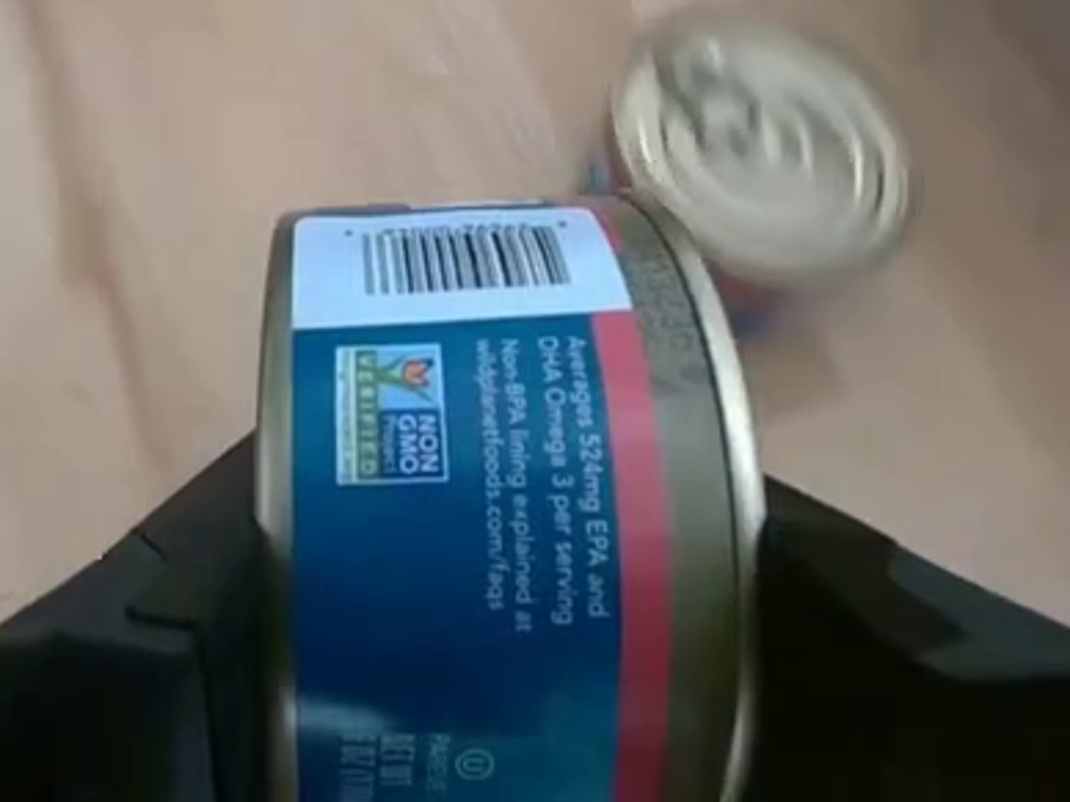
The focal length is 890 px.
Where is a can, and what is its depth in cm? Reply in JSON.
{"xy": [511, 511], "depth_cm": 7.8}
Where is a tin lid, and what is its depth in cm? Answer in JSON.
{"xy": [762, 150], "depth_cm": 23.7}
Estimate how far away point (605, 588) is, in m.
0.077
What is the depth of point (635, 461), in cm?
8.0
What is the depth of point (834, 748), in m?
0.068
